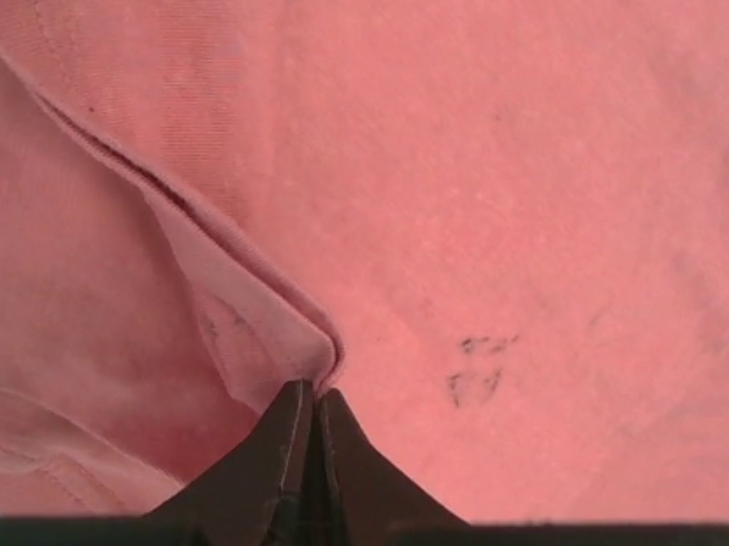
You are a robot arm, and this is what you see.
Q: distance camera the surface at x=429, y=278
A: 8.0 inches
Q: Find the distance between the surface at x=468, y=216 and the camera.
A: 7.7 inches
Q: Of the two, the surface at x=57, y=164 and the surface at x=360, y=381, which one is farther back?
A: The surface at x=360, y=381
Q: distance from camera to the surface at x=334, y=487?
A: 3.5 inches
Q: Tell me the distance from the viewpoint to the surface at x=406, y=190.
A: 7.3 inches
Q: Find the distance between the surface at x=264, y=127 and the camera.
A: 6.4 inches
Q: Can you measure the surface at x=468, y=216 to the surface at x=360, y=381?
A: 2.3 inches
